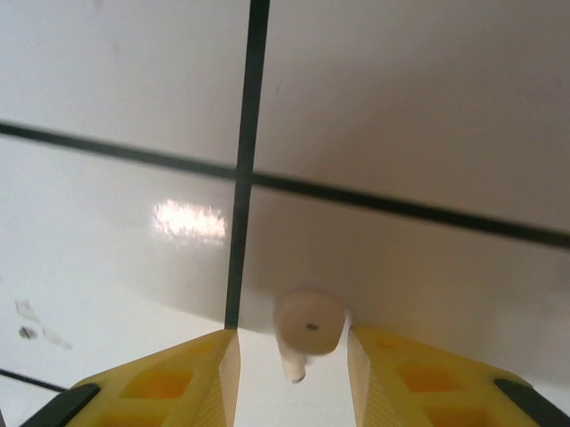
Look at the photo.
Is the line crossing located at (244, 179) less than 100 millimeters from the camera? Yes
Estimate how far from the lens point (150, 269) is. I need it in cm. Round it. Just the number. 10
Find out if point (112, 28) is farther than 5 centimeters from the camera Yes
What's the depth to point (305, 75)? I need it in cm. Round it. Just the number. 7
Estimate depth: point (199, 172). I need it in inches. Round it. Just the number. 3
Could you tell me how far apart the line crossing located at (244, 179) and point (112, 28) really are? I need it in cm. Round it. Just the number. 4
